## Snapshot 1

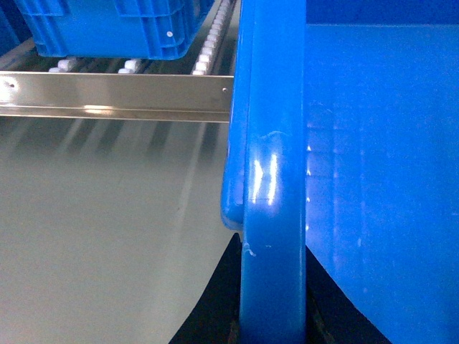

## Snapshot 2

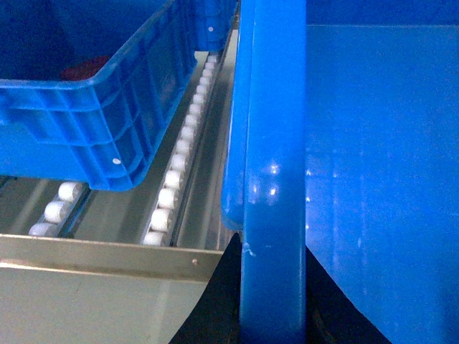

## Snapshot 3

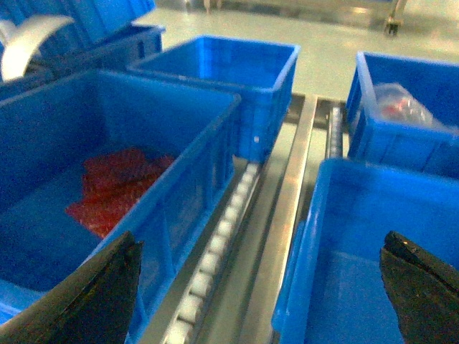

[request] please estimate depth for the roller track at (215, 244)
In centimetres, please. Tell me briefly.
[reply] About 44.9 cm from the camera.
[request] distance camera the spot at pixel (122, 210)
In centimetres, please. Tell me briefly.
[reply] Looks like 45.3 cm.
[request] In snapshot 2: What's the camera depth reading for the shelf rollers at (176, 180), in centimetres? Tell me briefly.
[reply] About 43.4 cm from the camera.
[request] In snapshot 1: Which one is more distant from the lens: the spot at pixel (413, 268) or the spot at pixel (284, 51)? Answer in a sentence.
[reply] It's the spot at pixel (413, 268).
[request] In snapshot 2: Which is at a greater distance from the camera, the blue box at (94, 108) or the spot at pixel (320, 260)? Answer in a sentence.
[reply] I think the blue box at (94, 108).
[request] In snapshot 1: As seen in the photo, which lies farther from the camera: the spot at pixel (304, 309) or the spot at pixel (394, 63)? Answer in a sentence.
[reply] It's the spot at pixel (394, 63).
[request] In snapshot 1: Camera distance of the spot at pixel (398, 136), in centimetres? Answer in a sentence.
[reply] That's 24.0 cm.
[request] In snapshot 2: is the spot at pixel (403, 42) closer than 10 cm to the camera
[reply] no
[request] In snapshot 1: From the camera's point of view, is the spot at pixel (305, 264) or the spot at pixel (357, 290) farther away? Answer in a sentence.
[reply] That would be the spot at pixel (357, 290).
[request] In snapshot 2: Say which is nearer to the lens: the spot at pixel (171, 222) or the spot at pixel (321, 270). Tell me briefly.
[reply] The spot at pixel (321, 270), I think.
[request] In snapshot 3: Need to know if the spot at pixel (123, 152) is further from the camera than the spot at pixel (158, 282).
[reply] yes
